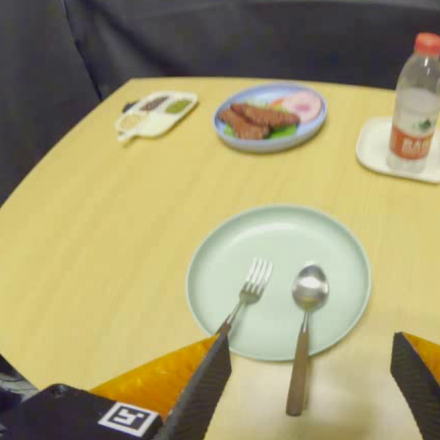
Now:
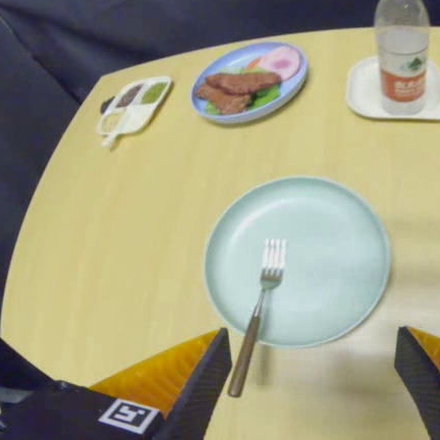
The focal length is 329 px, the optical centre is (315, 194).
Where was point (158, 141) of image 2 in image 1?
[172, 149]
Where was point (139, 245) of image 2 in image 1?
[126, 240]
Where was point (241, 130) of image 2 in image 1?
[253, 158]
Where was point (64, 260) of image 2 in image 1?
[45, 236]
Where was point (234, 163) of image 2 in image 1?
[239, 185]
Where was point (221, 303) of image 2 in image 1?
[197, 307]
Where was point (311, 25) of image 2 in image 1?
[336, 80]
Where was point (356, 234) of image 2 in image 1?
[341, 267]
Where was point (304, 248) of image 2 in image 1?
[288, 271]
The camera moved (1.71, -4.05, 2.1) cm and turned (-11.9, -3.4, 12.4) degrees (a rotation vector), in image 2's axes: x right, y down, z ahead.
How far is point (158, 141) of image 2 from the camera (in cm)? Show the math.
Same point in image 1: (172, 149)
Lens distortion: too large to triangulate
Depth by eye ≈ 49.3 cm
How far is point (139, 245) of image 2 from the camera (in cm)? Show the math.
Same point in image 1: (126, 240)
Lens distortion: too large to triangulate
Depth by eye ≈ 39.2 cm
